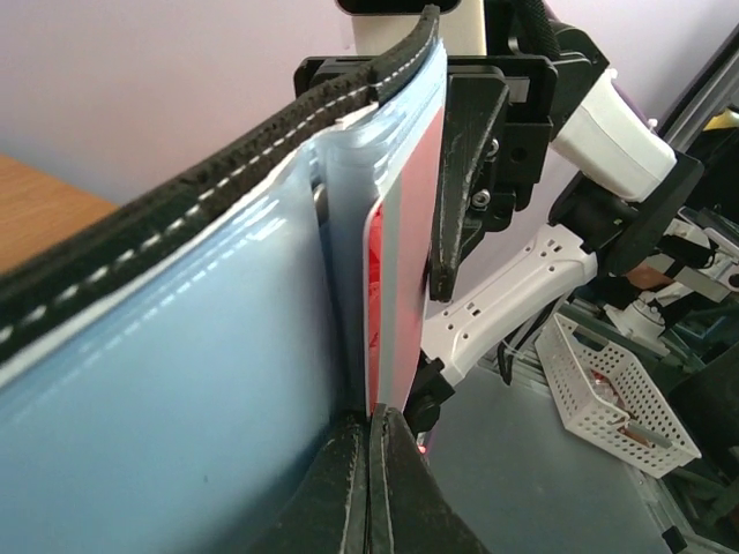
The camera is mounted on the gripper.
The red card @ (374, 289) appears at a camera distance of 8.8cm.
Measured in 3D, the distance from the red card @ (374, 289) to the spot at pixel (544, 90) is 13.1cm.
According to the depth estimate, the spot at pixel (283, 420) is 8.4cm from the camera.
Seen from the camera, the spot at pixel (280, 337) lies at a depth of 7.8cm.
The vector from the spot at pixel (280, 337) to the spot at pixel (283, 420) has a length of 1.7cm.
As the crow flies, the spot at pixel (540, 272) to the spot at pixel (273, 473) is 41.0cm.
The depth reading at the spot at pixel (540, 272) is 44.5cm.
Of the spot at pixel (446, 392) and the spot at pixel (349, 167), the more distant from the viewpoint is the spot at pixel (446, 392).
